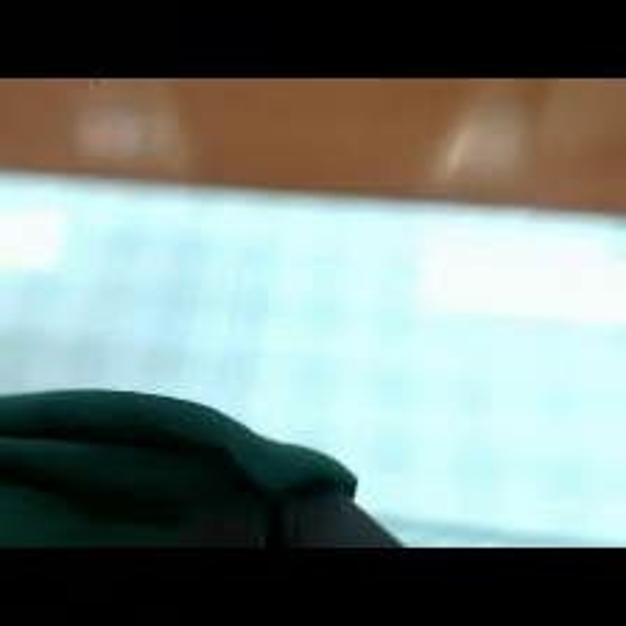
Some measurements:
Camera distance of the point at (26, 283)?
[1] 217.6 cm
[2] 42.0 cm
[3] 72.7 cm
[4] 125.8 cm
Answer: [3] 72.7 cm
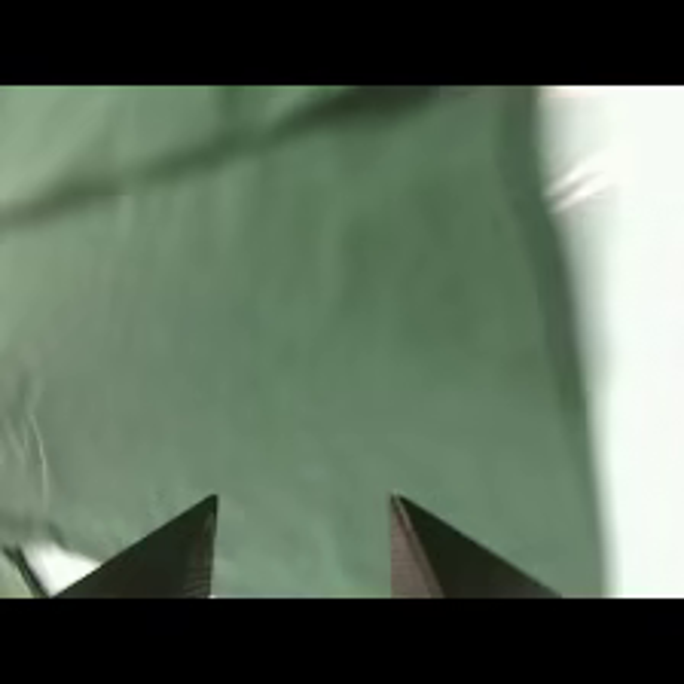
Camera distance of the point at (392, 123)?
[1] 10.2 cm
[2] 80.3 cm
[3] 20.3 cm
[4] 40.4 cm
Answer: [3] 20.3 cm
